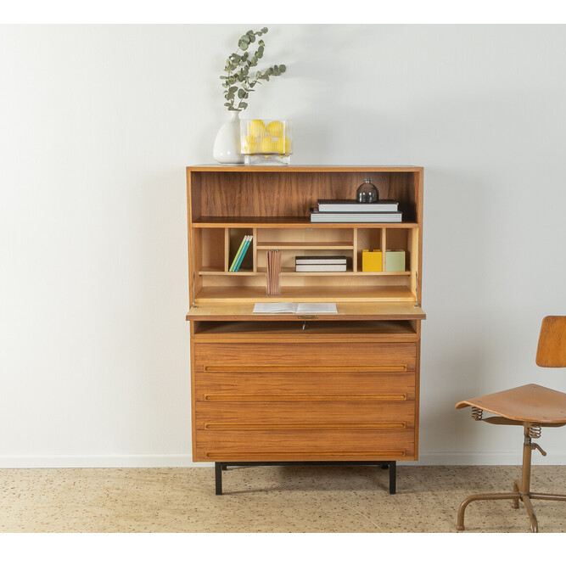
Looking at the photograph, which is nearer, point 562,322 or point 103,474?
point 562,322

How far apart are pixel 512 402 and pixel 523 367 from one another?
716mm

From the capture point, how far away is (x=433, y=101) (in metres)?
3.98

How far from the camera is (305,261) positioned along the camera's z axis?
3992mm

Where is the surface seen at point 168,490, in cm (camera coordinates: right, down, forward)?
(-60, 109, 394)

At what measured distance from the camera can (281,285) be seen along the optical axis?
13.6 ft

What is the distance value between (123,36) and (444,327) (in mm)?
2347

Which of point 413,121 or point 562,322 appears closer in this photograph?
point 562,322

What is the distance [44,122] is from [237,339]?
159 centimetres

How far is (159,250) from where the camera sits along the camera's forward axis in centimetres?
413

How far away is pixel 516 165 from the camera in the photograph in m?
4.01

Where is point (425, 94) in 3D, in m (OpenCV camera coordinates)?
(0.77, -1.01, 3.98)

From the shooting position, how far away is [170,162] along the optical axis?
13.3 ft

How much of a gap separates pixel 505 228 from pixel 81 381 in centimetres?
252

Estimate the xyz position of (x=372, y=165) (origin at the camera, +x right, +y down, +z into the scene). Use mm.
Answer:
(488, -645, 4050)

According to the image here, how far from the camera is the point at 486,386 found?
165 inches

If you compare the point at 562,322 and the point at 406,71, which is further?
the point at 406,71

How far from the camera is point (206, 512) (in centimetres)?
368

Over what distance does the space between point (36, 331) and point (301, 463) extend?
165cm

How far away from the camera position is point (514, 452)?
421 cm

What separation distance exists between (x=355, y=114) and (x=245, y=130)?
25.2 inches
